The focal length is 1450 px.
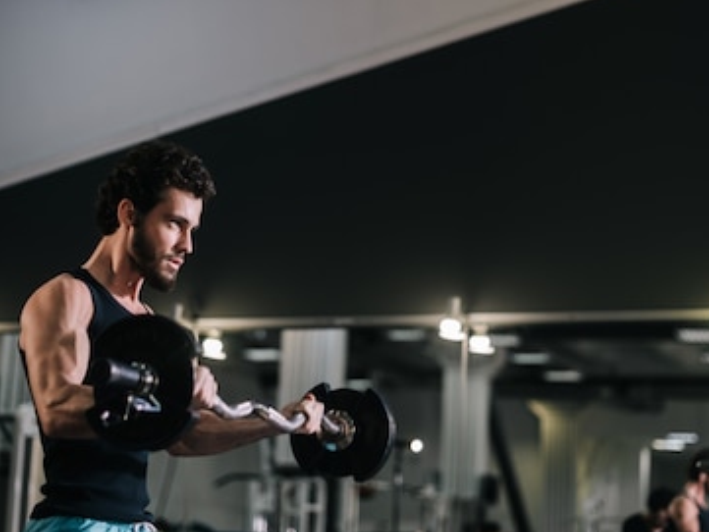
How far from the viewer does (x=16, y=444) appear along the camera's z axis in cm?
657

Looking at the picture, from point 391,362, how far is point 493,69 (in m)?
2.03

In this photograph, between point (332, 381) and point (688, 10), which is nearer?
point (688, 10)

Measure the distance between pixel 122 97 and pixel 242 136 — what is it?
23.7 inches

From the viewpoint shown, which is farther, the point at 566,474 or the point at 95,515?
the point at 566,474

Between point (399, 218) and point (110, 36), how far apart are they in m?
1.40

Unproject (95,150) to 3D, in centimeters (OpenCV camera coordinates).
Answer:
(-102, -45, 575)

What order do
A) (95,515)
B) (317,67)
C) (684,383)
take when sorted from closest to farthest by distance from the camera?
1. (95,515)
2. (317,67)
3. (684,383)

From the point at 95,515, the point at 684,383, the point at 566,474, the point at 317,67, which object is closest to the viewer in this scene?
the point at 95,515

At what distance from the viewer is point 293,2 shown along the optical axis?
5.58 meters

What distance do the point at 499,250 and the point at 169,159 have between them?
3.78 metres

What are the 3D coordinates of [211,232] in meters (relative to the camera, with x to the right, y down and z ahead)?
(-0.63, -0.15, 6.38)

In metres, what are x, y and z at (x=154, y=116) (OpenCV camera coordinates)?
(-0.78, -0.58, 5.66)

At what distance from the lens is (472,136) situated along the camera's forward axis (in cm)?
592

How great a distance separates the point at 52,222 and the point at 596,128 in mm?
2325

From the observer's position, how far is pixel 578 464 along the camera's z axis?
8490 millimetres

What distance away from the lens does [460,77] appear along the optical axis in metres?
5.86

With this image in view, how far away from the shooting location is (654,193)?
573 centimetres

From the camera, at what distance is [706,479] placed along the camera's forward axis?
6324 mm

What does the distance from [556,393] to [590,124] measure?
10.2 feet

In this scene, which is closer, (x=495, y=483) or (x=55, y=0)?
(x=55, y=0)

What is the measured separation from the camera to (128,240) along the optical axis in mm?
2407

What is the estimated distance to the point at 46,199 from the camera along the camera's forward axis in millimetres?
6175
